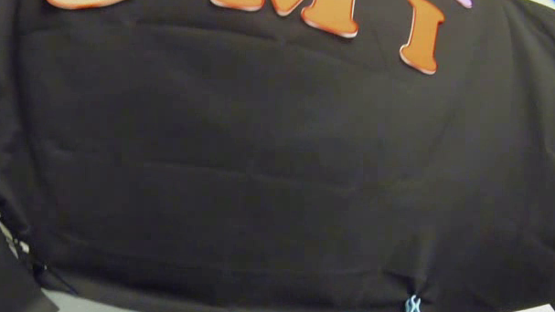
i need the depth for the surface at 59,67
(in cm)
52.0
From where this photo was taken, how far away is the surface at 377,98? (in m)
0.722
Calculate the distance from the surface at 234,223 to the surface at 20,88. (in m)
0.721
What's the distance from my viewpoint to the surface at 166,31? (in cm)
57.4
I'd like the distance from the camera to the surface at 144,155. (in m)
0.658
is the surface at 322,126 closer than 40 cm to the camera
No
